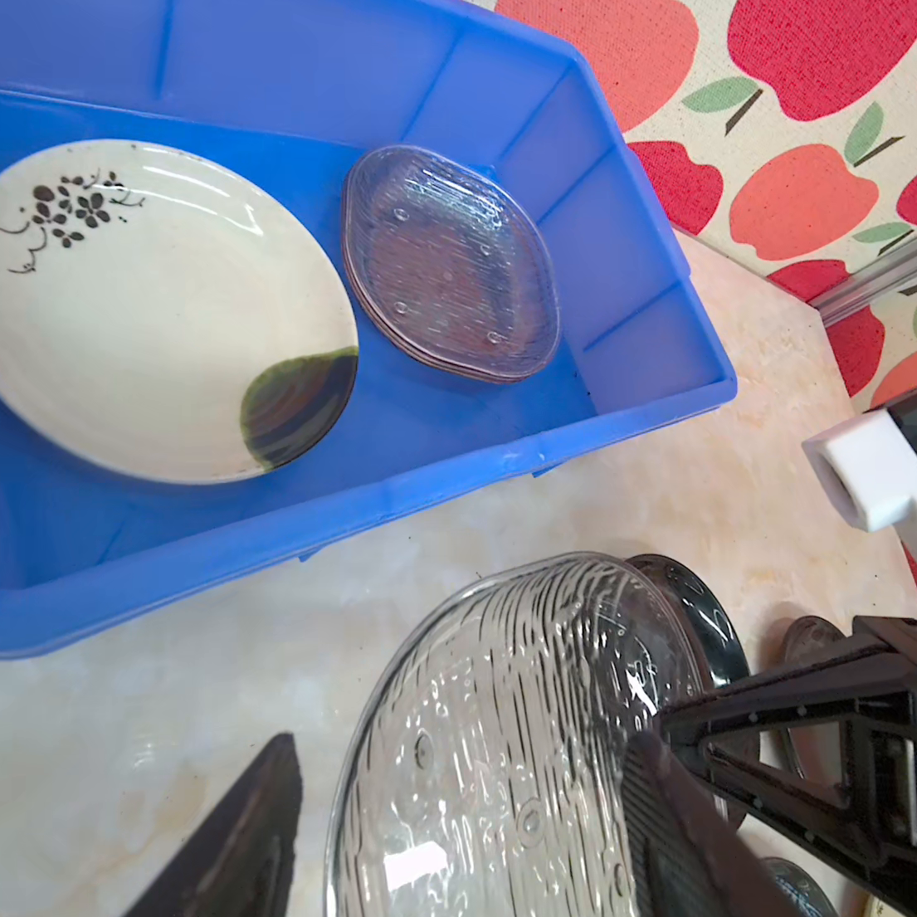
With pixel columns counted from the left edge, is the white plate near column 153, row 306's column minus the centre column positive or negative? negative
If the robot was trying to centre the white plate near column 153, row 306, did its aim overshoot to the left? no
